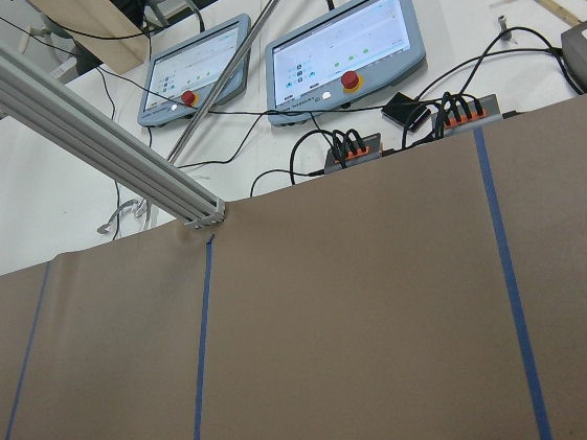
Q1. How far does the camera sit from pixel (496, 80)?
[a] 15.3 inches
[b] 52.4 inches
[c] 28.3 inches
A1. c

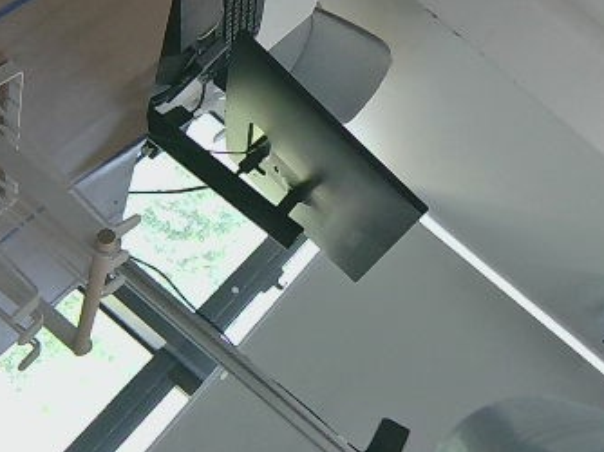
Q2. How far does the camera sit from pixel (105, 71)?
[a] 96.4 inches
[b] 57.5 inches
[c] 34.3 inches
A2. c

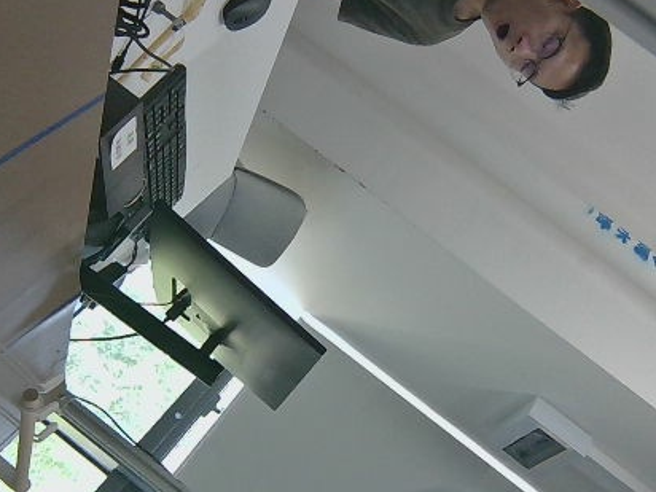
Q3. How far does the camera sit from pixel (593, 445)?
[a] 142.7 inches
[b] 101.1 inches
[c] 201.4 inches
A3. b

